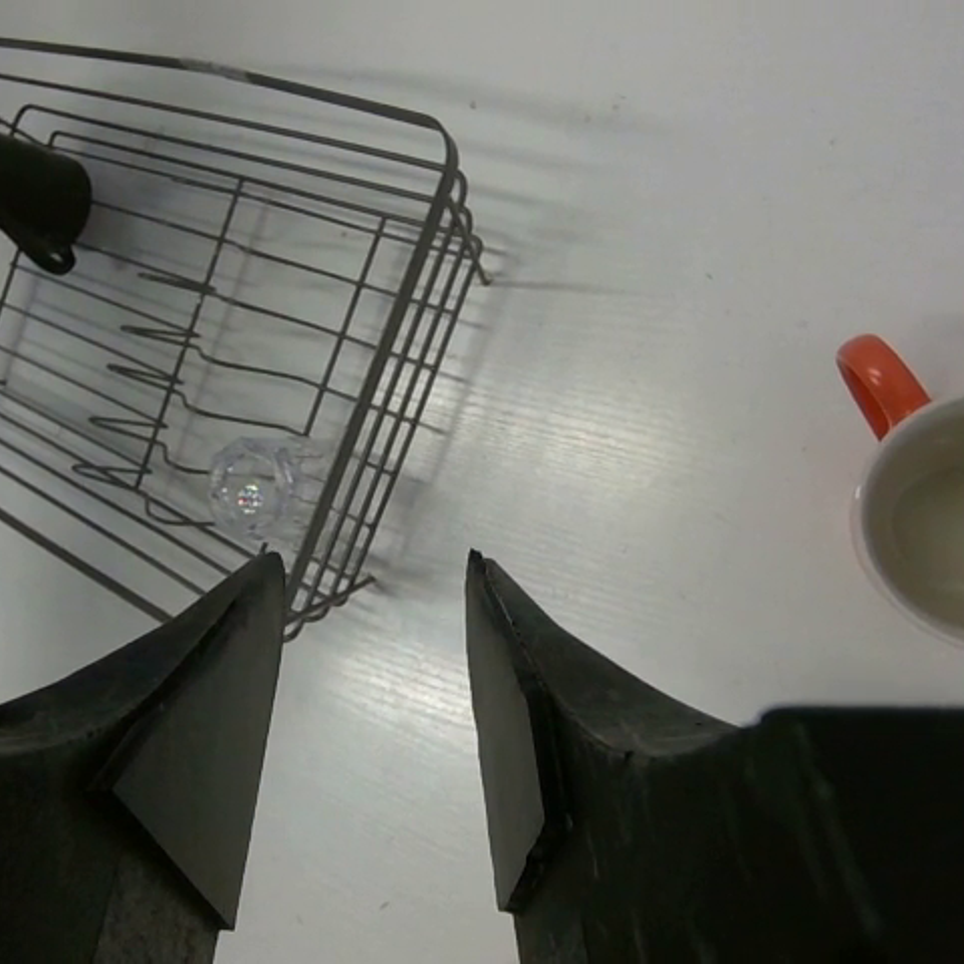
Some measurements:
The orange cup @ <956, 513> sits eleven inches from the gripper's fingertips.
